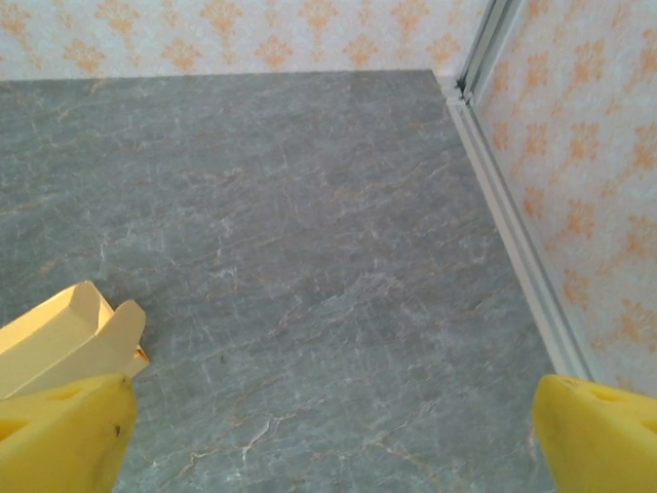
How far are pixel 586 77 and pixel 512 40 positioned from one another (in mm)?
181

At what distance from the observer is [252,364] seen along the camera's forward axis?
1.373ft

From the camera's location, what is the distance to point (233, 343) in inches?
16.89

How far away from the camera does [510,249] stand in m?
0.518

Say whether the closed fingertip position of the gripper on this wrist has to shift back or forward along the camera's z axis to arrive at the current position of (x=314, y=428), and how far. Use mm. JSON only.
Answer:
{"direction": "forward", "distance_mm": 297}

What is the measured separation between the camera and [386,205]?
53.8cm

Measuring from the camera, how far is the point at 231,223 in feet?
1.666

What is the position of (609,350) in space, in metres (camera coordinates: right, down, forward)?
(0.326, 0.127, 0.469)

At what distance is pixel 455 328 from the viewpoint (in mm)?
454

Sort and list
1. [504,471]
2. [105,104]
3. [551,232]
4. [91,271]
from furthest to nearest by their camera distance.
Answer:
1. [105,104]
2. [551,232]
3. [91,271]
4. [504,471]

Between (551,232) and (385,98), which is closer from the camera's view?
(551,232)

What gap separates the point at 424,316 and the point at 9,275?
1.556 ft

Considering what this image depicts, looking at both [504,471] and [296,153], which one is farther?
[296,153]

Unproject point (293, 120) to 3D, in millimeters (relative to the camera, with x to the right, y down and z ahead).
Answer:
(-60, -187, 612)

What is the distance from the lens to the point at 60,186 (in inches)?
20.45

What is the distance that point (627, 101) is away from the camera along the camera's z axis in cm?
42.5

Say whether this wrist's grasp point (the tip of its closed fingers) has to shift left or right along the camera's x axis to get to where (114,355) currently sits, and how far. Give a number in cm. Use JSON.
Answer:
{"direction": "left", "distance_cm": 18.2}

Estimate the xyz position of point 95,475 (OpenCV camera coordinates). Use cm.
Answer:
(-4.8, 4.7, 8.0)

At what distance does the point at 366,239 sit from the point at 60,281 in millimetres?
361

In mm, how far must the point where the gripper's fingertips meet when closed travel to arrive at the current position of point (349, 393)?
338

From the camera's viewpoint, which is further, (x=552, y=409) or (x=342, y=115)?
(x=342, y=115)

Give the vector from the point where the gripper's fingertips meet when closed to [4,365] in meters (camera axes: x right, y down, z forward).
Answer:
(-0.202, 0.040, 0.151)

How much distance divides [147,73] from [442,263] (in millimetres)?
546

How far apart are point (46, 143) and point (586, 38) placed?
2.344ft

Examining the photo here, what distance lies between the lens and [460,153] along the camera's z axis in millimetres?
599

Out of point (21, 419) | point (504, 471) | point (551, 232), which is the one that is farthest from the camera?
point (551, 232)
